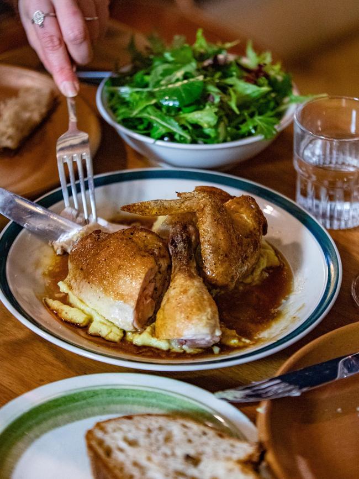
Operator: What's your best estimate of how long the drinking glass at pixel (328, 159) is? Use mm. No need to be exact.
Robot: 104 millimetres
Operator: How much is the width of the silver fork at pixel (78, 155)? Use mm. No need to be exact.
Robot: 27 millimetres
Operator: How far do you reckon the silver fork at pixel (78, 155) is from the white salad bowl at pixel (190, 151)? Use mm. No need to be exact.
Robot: 91 millimetres
